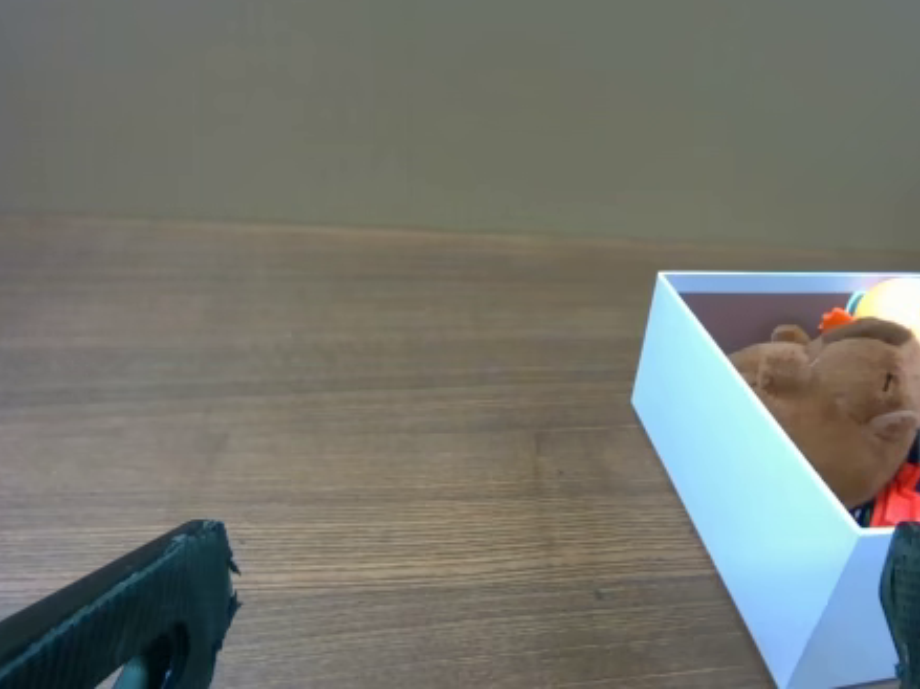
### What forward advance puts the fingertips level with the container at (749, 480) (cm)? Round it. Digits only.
15

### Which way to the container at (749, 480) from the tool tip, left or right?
right

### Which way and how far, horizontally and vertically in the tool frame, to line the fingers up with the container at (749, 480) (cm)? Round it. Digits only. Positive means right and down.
8, 12

